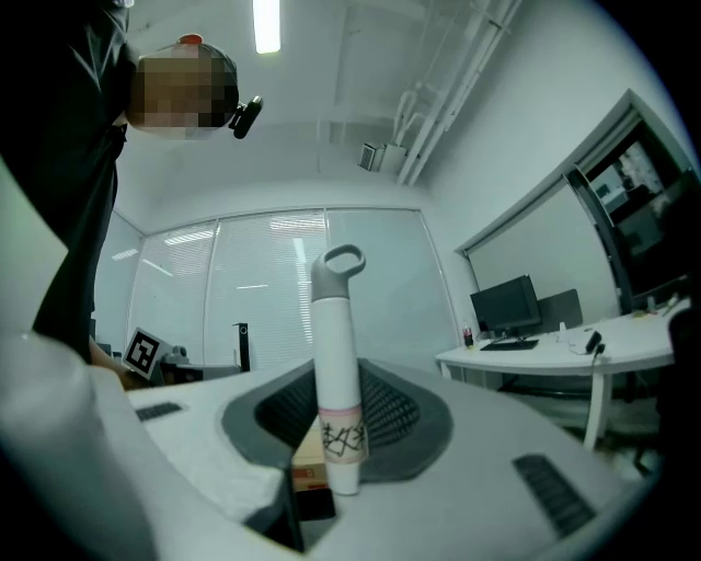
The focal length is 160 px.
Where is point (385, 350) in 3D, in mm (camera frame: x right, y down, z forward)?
(316, 580, 1304)

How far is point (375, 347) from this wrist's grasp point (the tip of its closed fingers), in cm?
131.6

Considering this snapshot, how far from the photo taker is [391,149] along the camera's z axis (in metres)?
1.63

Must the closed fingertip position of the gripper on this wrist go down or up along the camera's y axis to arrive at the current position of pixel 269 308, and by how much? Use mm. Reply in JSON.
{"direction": "down", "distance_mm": 175}

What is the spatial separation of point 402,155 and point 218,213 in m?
2.23

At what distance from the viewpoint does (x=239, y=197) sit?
60.66 inches

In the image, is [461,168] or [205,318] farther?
[461,168]

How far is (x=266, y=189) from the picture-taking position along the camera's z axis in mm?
1621

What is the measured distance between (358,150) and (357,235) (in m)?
1.49

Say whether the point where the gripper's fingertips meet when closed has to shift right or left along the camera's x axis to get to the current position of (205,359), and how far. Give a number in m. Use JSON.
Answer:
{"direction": "left", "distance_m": 1.161}

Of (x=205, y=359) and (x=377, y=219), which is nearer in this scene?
(x=205, y=359)

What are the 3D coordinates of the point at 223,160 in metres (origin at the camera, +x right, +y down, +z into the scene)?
(-1.700, -1.662, 1.680)

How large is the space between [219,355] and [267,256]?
93.6 centimetres

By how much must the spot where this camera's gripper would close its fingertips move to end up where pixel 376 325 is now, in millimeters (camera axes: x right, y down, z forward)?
(253, 330, 1250)

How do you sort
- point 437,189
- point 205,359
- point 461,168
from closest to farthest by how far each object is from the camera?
point 205,359
point 461,168
point 437,189

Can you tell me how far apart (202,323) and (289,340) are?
31.29 inches

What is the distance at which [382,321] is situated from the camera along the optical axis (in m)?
1.38

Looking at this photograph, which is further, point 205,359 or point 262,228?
point 262,228

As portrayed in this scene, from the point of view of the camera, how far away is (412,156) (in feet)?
5.00

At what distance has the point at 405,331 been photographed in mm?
1371

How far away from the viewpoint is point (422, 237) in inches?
67.16

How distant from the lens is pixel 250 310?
4.069ft

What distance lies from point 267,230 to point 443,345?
78.34 inches

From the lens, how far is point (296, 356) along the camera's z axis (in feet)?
3.92

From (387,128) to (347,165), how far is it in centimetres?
81.1

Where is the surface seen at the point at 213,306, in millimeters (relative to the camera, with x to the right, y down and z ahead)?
(-1149, 221, 1192)

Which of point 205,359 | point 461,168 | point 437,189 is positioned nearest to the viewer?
point 205,359
